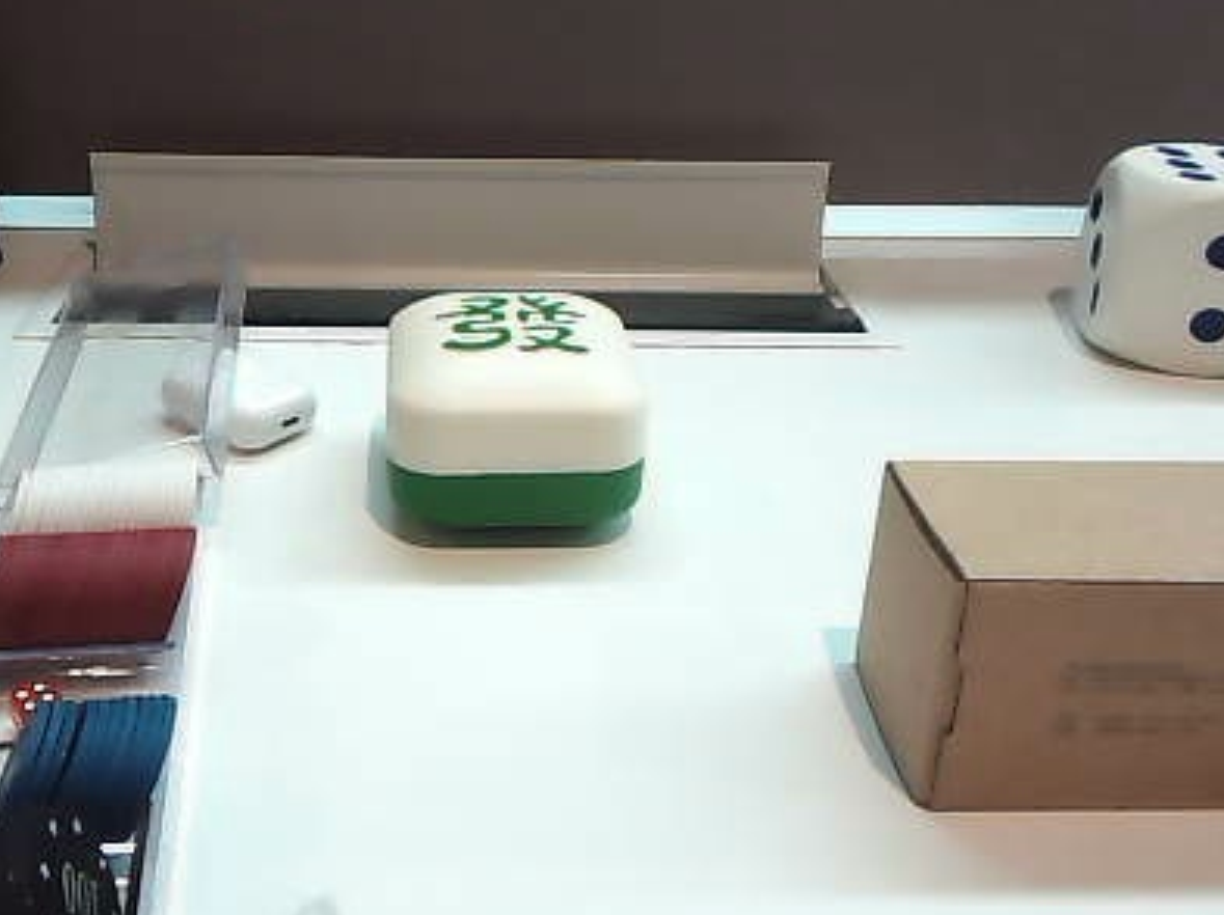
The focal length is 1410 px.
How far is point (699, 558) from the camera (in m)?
0.47
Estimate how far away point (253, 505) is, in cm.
49.4
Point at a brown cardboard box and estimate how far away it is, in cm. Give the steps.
Position in the image: (1091, 633)
Edge pixels: (1144, 465), (1144, 807)
Span in pixels = 807 − 465 = 342 px
Real span ≈ 8.9 cm
Distance from the camera = focal length × real span / span in pixels = 1410 × 8.9 / 342 = 36.7 cm
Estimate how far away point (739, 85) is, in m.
0.72
